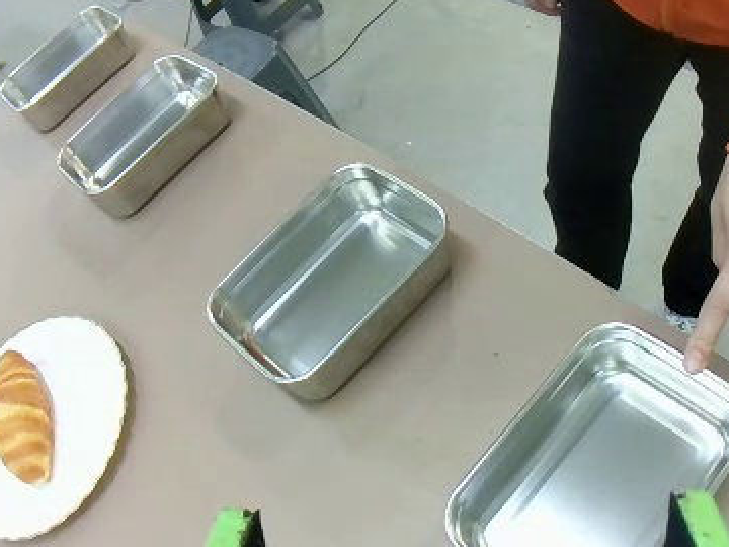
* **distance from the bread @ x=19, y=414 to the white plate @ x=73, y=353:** 8.5cm.
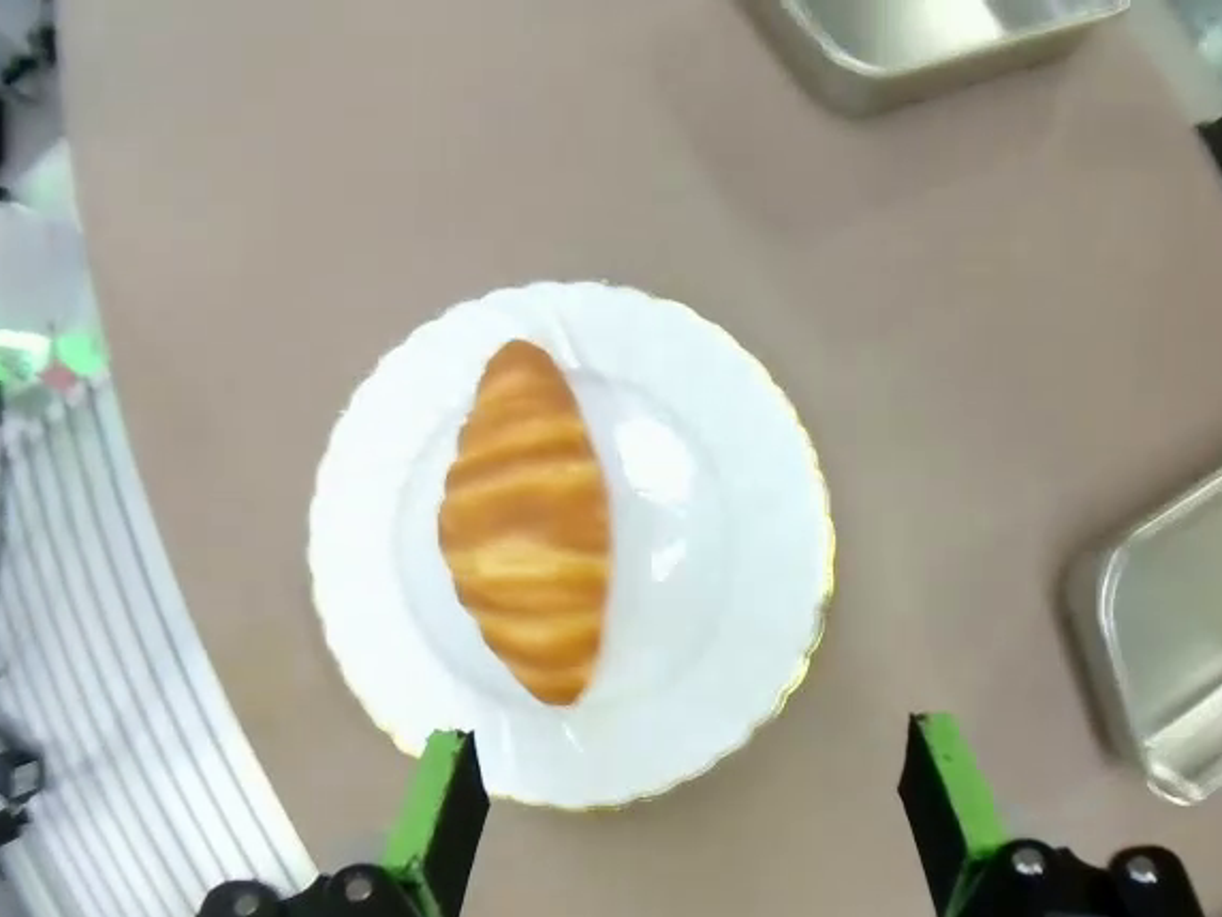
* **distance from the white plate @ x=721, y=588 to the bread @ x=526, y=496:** 9.1cm.
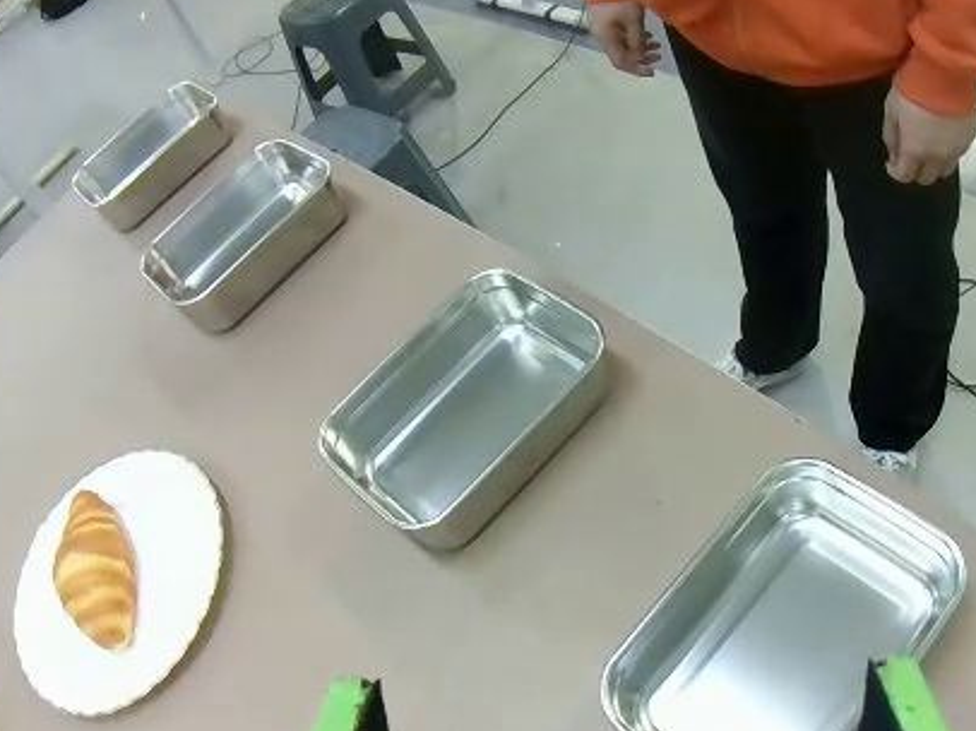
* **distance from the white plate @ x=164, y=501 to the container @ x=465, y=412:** 25.9cm.
